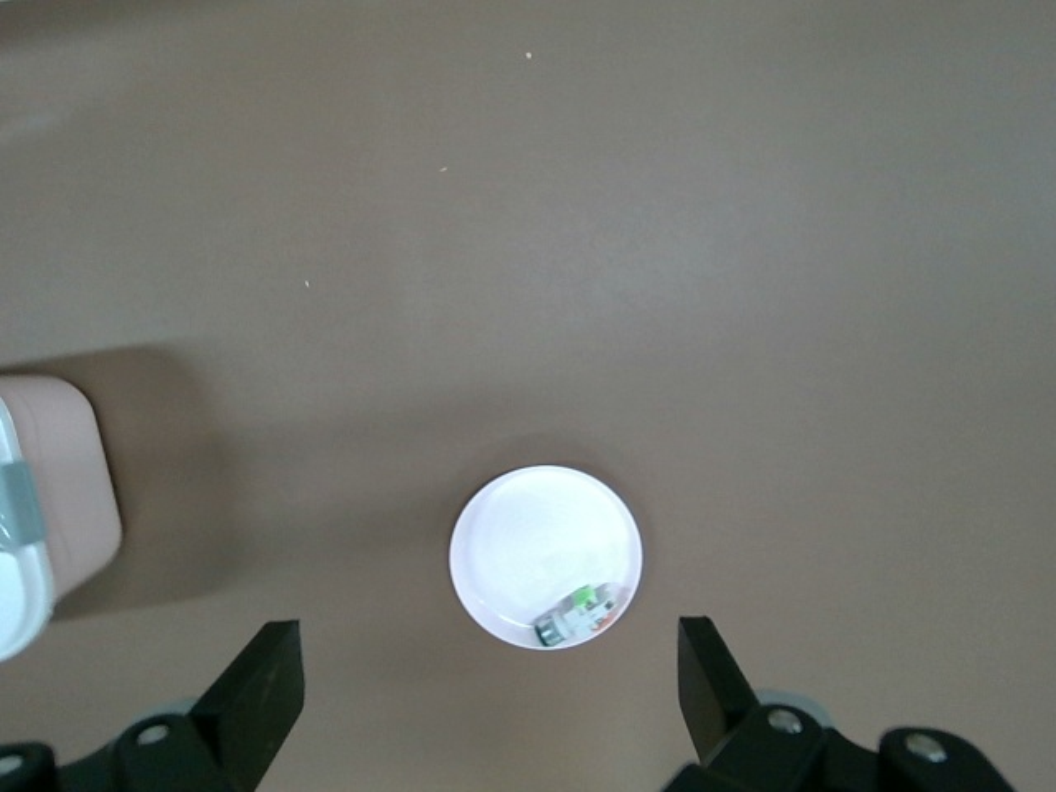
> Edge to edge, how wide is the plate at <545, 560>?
Something like 18.6 cm.
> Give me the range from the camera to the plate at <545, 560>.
Around 63.1 cm.
